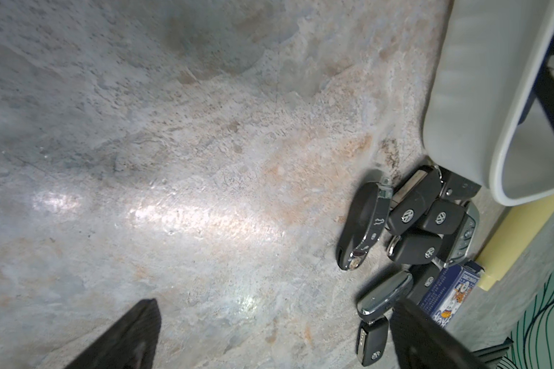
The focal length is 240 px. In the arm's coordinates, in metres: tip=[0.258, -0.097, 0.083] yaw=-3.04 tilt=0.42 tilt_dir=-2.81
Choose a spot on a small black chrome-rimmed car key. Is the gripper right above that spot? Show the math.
Small black chrome-rimmed car key: at (370, 206)
Going straight down, the gripper lands at: (227, 211)
Offset right in the image: about 0.109 m
Offset up in the image: about -0.013 m (measured parallel to the ground, though from here the point appears above the landing spot)
Image right, in the arm's axes = (cos(yaw), sin(yaw)) = (cos(-3.04), sin(-3.04)) = (-0.995, -0.101)
Image up, in the arm's axes = (-sin(yaw), cos(yaw)) = (0.101, -0.995)
Move = offset right * image right + offset up * image up = 0.109 * (-0.995, -0.101) + (-0.013) * (0.101, -0.995) = (-0.110, 0.002) m
New position = tip + move = (0.258, -0.097) + (-0.110, 0.002) = (0.148, -0.095) m
Length of the move = sqrt((-0.110)^2 + 0.002^2) = 0.110 m
Lined up (within 0.02 m)? 0.110 >= 0.02, so no
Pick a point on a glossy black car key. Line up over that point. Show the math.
Glossy black car key: at (440, 221)
Going straight down, the gripper lands at: (227, 211)
Offset right in the image: about 0.204 m
Offset up in the image: about -0.049 m
Image right, in the arm's axes = (cos(yaw), sin(yaw)) = (cos(-3.04), sin(-3.04)) = (-0.995, -0.101)
Image up, in the arm's axes = (-sin(yaw), cos(yaw)) = (0.101, -0.995)
Move = offset right * image right + offset up * image up = 0.204 * (-0.995, -0.101) + (-0.049) * (0.101, -0.995) = (-0.208, 0.028) m
New position = tip + move = (0.258, -0.097) + (-0.208, 0.028) = (0.050, -0.069) m
Length of the move = sqrt((-0.208)^2 + 0.028^2) = 0.210 m
Lined up already (within 0.02 m)? 0.210 >= 0.02, so no
